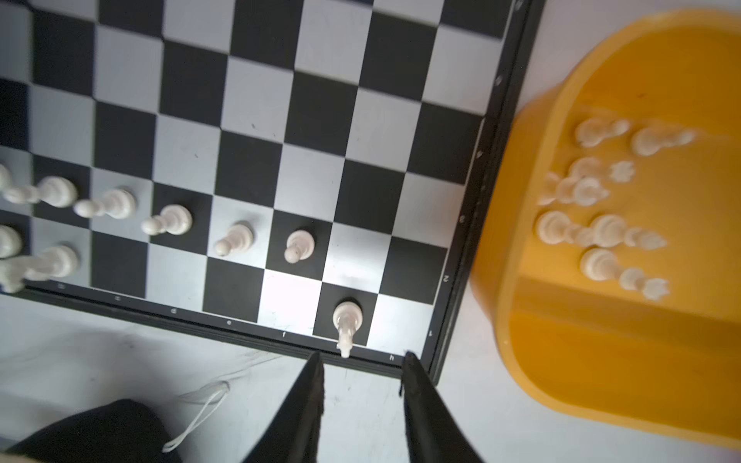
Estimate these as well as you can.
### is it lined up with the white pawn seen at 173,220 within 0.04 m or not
no

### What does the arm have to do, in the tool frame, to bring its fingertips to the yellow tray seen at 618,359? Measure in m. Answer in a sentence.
The gripper should go 0.165 m to the right, 0.060 m down and 0.045 m forward.

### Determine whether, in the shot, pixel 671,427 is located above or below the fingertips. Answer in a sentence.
Pixel 671,427 appears below the fingertips in the shot.

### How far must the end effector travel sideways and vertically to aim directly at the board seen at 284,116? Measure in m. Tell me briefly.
About 0.040 m to the left and 0.070 m up.

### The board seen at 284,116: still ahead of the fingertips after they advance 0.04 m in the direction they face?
yes

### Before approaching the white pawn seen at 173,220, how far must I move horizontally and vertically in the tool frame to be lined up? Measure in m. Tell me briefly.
Shift 0.103 m to the left and 0.022 m up.

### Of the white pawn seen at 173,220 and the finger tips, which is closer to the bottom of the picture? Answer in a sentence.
The finger tips are closer to the bottom edge than the white pawn seen at 173,220.

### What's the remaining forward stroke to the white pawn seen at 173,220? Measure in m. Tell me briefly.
Around 0.069 m forward.

